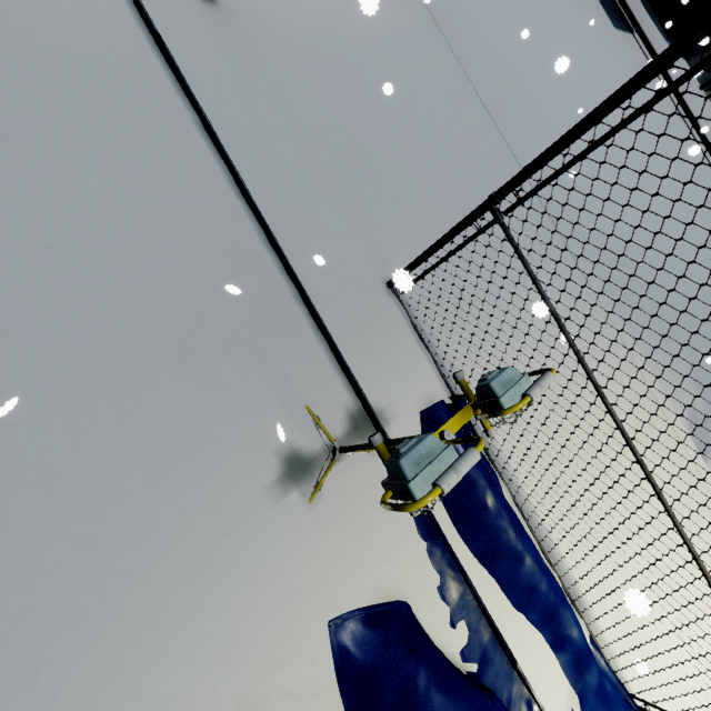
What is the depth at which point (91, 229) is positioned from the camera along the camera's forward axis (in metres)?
2.76

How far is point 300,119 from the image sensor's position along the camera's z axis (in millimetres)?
3971

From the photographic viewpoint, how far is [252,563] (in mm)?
2637

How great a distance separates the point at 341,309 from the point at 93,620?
2.85 m

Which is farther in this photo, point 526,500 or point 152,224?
point 526,500

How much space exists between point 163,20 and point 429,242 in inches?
137

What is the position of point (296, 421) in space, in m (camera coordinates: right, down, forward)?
(-0.52, 0.58, 3.10)

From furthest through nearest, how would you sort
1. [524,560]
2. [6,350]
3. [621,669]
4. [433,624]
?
[621,669] > [524,560] > [433,624] > [6,350]

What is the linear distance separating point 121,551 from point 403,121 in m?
5.62

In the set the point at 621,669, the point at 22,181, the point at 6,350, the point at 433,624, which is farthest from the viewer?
the point at 621,669

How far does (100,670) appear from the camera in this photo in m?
2.10

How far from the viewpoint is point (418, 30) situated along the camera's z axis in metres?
5.82

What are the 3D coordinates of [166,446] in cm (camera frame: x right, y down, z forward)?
(-137, 66, 258)

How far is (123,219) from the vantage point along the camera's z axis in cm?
290

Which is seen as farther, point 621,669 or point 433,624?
point 621,669

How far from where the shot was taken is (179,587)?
238cm

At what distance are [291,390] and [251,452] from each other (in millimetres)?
621

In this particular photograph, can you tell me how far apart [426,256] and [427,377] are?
124cm

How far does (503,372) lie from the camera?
6.53 feet

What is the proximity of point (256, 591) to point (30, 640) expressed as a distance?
1257 mm

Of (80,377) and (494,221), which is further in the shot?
(494,221)

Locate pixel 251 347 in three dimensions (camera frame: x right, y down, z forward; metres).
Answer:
(-0.90, -0.07, 3.09)

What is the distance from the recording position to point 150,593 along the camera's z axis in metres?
2.31
